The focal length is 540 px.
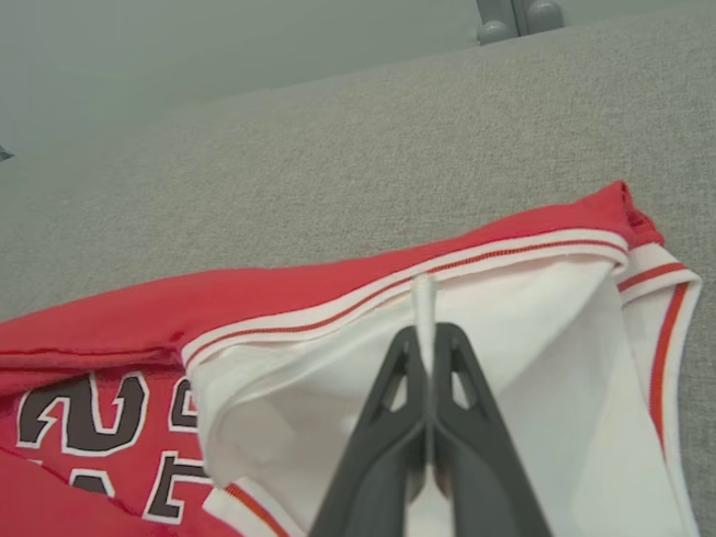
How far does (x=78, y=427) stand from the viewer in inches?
9.61

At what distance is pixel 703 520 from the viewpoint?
128 millimetres

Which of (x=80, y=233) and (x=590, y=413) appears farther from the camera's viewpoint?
(x=80, y=233)

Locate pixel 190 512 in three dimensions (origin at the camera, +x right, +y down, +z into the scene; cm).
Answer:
(-5.9, 8.6, 19.1)

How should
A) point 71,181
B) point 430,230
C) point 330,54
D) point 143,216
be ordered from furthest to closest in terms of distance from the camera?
1. point 330,54
2. point 71,181
3. point 143,216
4. point 430,230

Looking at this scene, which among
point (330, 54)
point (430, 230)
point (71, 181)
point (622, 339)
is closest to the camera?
point (622, 339)

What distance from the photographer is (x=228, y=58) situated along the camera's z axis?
775 millimetres

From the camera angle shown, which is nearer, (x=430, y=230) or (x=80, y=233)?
(x=430, y=230)

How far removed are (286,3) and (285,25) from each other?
2.9 cm

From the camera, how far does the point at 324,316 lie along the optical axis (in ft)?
0.588

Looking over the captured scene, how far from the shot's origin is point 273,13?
0.702m

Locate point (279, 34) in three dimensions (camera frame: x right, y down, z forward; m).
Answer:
(-0.099, -0.302, 0.722)

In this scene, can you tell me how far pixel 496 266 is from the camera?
5.89 inches

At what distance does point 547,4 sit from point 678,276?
1.777 feet

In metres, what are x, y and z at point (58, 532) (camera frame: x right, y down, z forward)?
(-0.110, 0.098, 0.203)

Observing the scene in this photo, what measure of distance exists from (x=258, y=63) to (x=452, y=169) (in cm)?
58.6

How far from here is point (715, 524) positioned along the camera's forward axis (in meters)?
0.126

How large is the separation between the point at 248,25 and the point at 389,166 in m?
0.537

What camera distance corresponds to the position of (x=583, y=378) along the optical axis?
0.147 meters

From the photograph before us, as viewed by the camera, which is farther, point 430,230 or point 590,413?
point 430,230

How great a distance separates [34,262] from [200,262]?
159 mm

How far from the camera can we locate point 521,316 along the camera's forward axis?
0.137 meters

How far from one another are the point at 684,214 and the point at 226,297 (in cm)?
17.4
